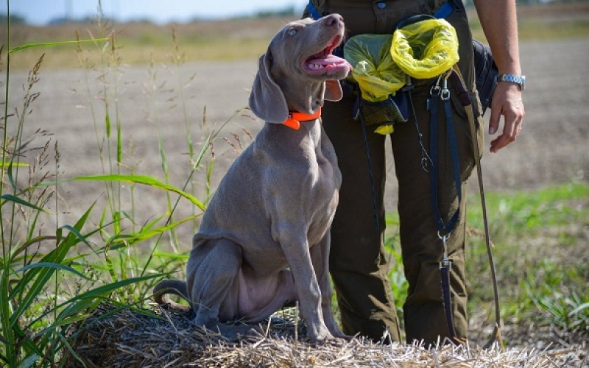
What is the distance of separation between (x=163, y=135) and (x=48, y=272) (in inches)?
434

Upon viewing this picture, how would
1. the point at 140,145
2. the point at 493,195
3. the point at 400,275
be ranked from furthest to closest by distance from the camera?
the point at 140,145 → the point at 493,195 → the point at 400,275

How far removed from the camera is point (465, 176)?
4008 millimetres

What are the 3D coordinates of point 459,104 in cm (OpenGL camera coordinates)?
(84, 41, -386)

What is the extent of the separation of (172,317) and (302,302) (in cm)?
70

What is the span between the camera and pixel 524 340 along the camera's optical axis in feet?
16.9

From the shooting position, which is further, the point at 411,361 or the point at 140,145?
the point at 140,145

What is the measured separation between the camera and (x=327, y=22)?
3.11 metres

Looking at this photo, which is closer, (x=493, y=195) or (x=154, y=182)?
(x=154, y=182)

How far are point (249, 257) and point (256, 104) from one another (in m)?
0.77

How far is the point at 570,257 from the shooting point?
6.58 meters

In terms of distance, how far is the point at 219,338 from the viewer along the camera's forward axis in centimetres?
324

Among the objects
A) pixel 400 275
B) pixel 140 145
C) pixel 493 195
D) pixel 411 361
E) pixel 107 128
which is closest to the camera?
pixel 411 361

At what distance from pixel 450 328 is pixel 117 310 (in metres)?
1.71

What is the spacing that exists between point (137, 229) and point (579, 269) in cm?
433

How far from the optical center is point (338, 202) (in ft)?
12.8

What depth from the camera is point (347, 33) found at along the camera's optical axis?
3818 mm

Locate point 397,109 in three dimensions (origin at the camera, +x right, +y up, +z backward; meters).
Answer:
(0.51, 0.37, -3.71)

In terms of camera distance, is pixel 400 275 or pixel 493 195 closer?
pixel 400 275

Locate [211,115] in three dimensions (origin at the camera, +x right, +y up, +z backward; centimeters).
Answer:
(-178, 147, -1622)

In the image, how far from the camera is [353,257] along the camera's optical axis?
13.4 ft

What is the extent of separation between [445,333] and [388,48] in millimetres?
1550

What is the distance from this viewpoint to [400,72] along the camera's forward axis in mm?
3701
